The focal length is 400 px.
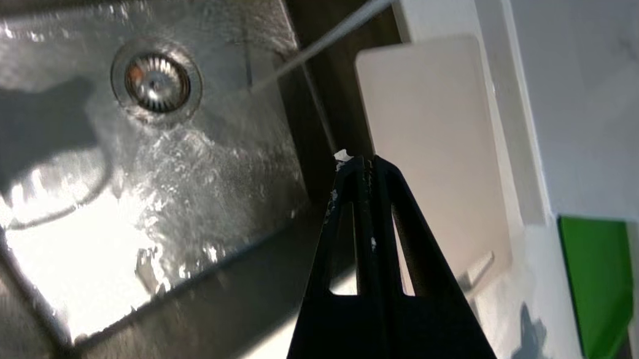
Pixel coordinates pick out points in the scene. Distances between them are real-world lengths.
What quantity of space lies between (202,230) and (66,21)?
30.9cm

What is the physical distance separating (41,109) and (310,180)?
1.253 feet

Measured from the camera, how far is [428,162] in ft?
1.76

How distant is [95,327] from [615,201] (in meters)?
0.73

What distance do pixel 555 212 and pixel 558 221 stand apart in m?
0.12

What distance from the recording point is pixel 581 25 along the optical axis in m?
0.51

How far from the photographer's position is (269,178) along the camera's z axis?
2.088 feet

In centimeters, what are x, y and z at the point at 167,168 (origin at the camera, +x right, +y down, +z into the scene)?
(-20.7, -1.5, 55.2)

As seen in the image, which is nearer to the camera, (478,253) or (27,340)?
(27,340)

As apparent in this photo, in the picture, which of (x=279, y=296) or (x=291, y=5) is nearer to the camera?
(x=279, y=296)

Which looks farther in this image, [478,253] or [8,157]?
[478,253]

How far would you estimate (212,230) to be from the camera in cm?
58.1

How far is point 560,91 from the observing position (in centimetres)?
55.6

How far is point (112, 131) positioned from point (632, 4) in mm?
655

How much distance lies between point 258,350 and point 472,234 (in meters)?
0.37

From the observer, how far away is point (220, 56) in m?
0.60

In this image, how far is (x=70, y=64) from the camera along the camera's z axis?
0.50 m

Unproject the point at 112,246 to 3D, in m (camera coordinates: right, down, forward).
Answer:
(-0.261, 0.085, 0.508)

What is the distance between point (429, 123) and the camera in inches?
20.96

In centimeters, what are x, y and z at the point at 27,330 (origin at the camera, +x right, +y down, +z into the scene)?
(-32.0, 16.6, 44.1)

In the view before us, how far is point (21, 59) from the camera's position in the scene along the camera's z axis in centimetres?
47.1
